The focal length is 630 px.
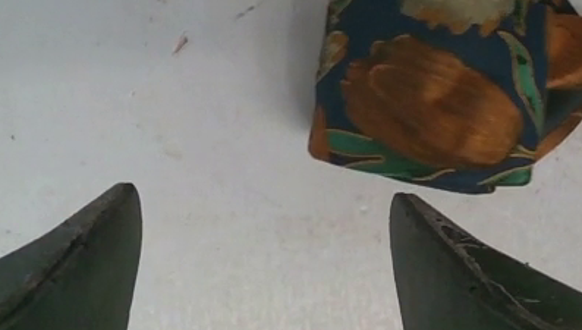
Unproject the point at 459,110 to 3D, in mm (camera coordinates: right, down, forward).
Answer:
(56, -18, 211)

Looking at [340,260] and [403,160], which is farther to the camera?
[340,260]

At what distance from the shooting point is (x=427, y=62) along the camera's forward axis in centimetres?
20.8

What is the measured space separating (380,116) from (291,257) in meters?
0.085

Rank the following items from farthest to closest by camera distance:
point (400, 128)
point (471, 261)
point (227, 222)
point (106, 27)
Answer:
point (227, 222), point (106, 27), point (400, 128), point (471, 261)

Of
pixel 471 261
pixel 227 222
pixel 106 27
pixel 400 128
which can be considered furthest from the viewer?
pixel 227 222

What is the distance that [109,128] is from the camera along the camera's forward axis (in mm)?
248

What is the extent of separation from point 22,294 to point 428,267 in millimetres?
67

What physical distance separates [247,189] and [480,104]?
3.99 inches

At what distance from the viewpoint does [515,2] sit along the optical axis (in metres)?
0.208

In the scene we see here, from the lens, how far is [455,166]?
0.701 feet

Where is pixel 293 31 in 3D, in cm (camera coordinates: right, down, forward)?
(0.1, -5.5, 25.9)

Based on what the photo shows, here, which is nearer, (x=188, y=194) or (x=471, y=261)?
(x=471, y=261)

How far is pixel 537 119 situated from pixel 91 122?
6.58 inches

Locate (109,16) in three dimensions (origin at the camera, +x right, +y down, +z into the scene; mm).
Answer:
(-72, -58, 242)

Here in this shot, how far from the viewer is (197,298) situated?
26.6cm

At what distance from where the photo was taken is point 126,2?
24.3 cm

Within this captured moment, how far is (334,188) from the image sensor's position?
27.2 cm

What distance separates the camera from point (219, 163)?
26.0 cm

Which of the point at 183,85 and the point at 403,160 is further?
the point at 183,85

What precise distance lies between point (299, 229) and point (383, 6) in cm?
10.5

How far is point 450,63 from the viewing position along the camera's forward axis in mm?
208

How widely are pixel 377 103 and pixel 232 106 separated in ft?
0.225
